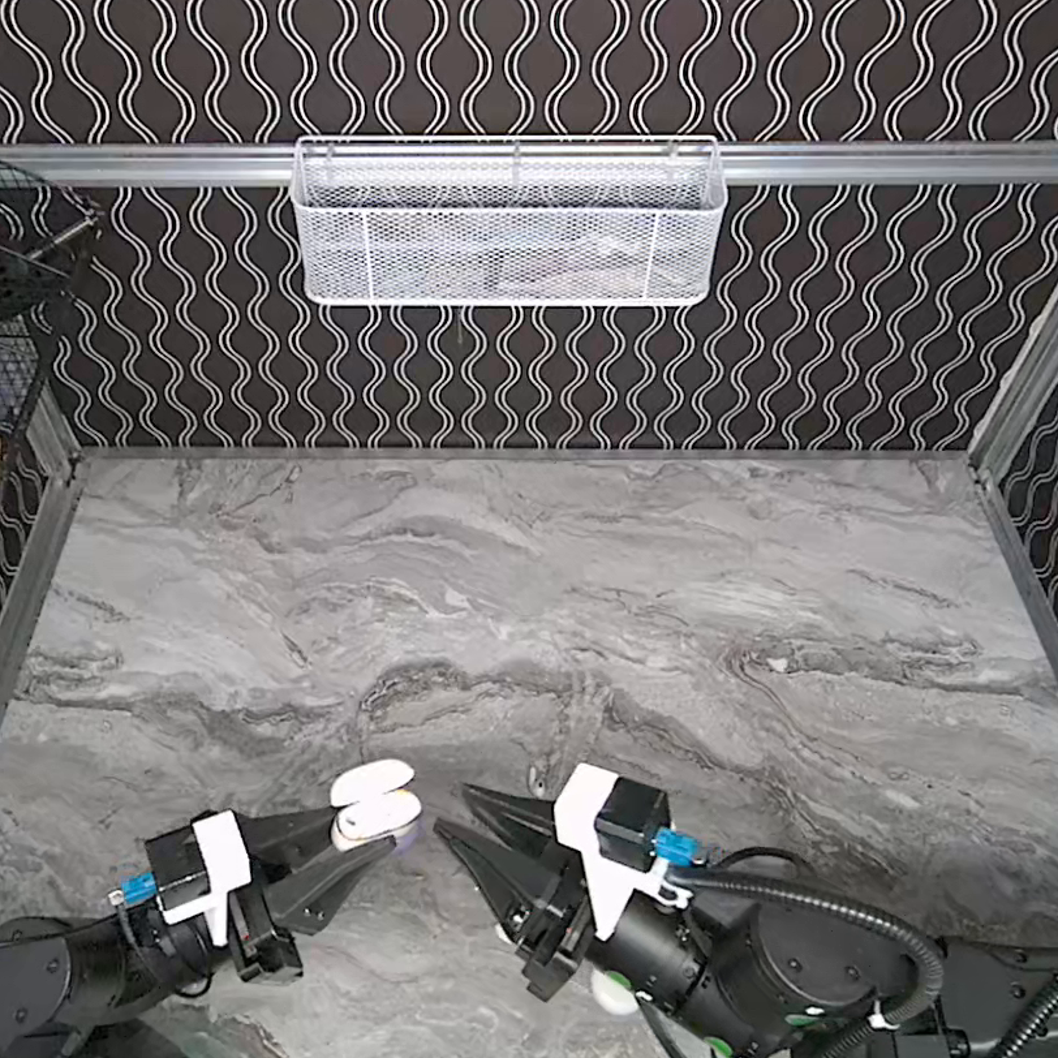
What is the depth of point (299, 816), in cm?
57.6
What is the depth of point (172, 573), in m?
1.117
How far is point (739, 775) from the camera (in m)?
0.960
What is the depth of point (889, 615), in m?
1.081
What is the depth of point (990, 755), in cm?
97.5
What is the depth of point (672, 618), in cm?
107.7
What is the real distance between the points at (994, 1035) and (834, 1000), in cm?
11.2
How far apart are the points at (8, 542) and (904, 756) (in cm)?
102.1
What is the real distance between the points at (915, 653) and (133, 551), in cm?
88.6
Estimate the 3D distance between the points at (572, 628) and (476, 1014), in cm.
40.7
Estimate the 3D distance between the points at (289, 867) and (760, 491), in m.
0.802
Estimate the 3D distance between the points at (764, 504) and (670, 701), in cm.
31.2
